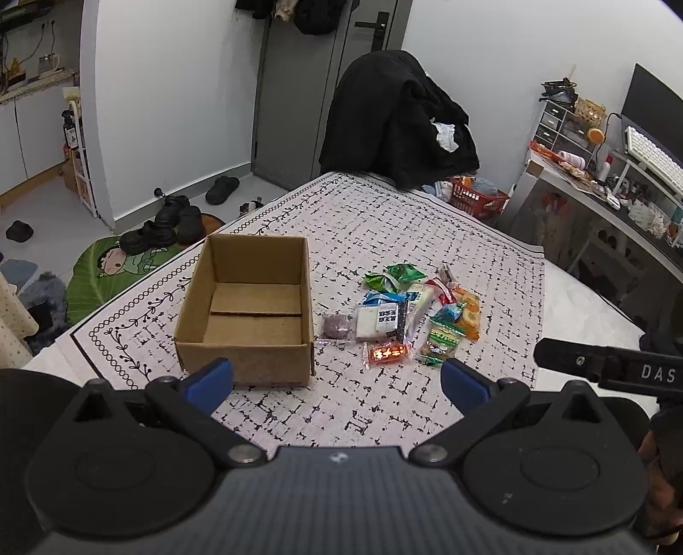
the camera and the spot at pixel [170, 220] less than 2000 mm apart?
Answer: yep
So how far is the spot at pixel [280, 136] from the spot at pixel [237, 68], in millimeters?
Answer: Roughly 468 mm in a straight line.
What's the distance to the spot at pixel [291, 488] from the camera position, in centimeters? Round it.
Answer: Its depth is about 5 cm.
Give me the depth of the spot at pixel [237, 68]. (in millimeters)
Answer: Roughly 1307 mm.
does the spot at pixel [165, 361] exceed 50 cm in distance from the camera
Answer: nope
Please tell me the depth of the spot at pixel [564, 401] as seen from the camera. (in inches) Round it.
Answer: Estimated at 3 in.
